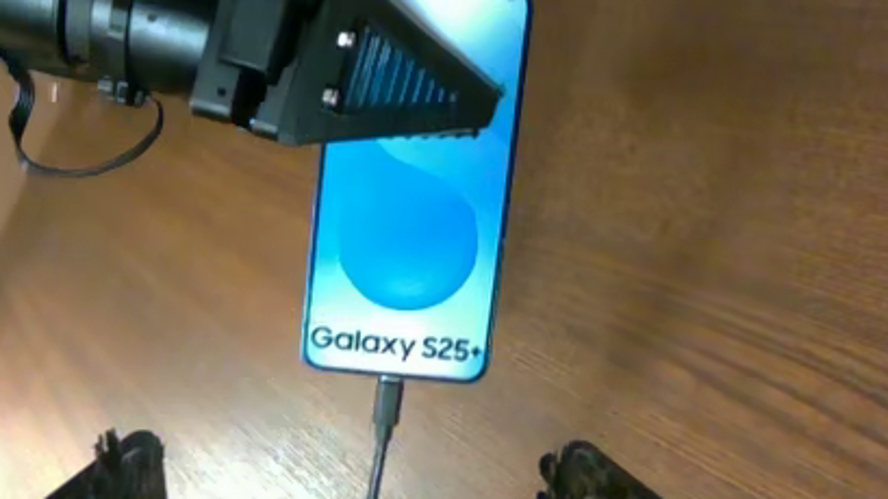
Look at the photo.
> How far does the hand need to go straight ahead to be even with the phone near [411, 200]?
Approx. 182 millimetres.
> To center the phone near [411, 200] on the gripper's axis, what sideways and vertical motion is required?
Right: 17 millimetres, down: 40 millimetres.
